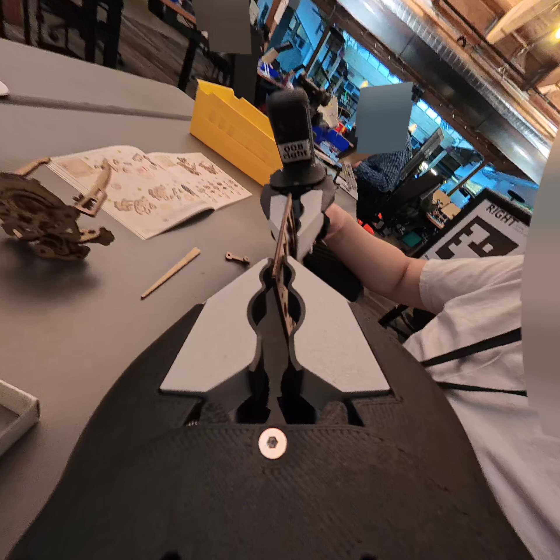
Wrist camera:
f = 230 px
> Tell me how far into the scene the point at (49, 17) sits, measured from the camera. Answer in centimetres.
220.2 centimetres
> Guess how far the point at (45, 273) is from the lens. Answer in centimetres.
18.9 centimetres
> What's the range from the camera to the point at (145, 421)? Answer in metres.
0.058 metres
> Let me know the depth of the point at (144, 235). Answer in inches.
10.7 inches
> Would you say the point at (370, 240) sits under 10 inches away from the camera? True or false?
False
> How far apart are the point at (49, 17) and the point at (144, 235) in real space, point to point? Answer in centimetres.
367.7 centimetres
